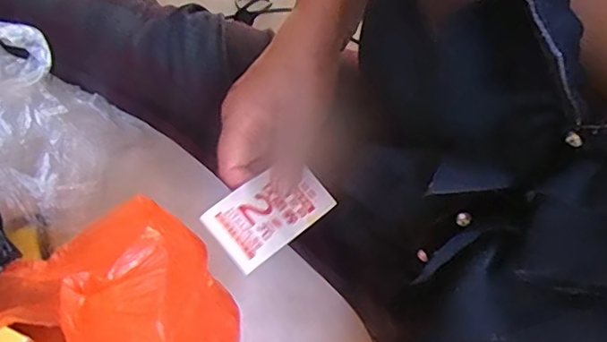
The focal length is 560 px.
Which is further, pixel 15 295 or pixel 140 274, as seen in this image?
pixel 15 295

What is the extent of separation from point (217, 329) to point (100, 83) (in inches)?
12.27

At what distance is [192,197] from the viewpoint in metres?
0.56

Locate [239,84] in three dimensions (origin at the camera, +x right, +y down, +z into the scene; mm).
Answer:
(-44, -59, 389)

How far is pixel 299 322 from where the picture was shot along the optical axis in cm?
53.5

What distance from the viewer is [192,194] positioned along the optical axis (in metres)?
0.56

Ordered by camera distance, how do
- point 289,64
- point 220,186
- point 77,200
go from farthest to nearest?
point 220,186
point 77,200
point 289,64

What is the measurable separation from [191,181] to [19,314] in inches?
8.13

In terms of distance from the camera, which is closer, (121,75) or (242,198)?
(242,198)

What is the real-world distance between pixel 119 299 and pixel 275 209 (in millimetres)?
123

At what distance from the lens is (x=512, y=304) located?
0.535 ft

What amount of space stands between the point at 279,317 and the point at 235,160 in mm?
213

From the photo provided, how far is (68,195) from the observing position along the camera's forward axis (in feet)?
1.65

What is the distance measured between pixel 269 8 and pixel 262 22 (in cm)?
2.4

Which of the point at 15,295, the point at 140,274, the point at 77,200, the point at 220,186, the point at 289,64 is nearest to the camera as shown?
the point at 140,274

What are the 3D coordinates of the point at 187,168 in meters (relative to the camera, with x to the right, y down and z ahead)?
(-0.119, -0.002, 0.580)

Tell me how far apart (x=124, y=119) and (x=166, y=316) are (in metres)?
0.37

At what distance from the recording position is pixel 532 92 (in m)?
0.17

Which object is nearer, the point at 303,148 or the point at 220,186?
the point at 303,148

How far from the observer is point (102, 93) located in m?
0.59

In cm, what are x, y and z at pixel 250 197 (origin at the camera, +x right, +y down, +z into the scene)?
(-3.6, 1.8, 38.3)

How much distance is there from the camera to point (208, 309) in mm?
373

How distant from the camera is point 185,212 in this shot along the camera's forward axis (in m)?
0.55
